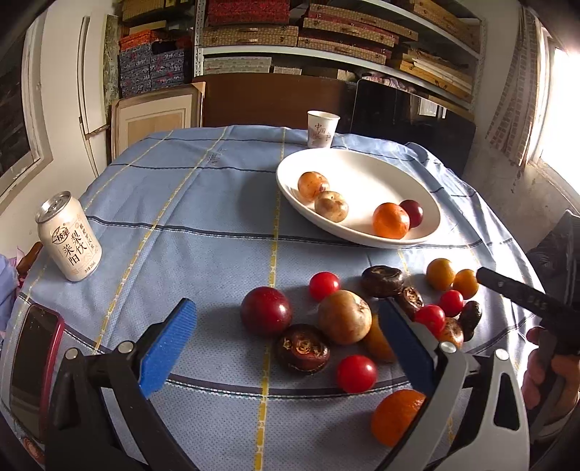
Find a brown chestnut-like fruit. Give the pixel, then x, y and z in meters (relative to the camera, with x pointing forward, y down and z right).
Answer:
(303,348), at (0.148, 0.079, 0.012)

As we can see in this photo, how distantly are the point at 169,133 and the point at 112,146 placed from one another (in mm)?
996

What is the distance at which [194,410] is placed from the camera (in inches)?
4.58

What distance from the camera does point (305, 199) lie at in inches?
11.38

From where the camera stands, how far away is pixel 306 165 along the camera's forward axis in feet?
1.184

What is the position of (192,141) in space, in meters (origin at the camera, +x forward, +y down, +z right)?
(0.468, -0.234, -0.227)

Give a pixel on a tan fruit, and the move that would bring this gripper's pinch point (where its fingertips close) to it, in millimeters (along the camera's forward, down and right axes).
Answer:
(344, 316), offset (19, 21, 42)

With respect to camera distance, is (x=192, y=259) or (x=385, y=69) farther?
(x=385, y=69)

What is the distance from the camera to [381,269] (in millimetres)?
206

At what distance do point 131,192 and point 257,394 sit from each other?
0.342 meters

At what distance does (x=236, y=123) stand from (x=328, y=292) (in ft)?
4.092

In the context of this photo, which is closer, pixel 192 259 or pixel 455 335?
pixel 455 335

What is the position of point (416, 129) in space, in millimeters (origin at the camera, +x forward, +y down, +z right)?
(1094, -684, 807)

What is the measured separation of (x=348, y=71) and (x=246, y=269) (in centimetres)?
143.1

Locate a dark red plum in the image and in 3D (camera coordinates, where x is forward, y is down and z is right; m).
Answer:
(265,310), at (0.154, 0.051, -0.015)

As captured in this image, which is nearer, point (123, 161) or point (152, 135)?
point (123, 161)

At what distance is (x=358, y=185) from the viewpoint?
0.361 m

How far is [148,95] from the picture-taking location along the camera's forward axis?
0.940 m

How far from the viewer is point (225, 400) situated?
0.415ft

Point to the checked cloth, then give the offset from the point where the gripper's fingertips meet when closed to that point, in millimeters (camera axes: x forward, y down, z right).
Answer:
[203,203], offset (160, -84, -115)

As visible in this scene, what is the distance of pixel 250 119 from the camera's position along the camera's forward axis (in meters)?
1.146
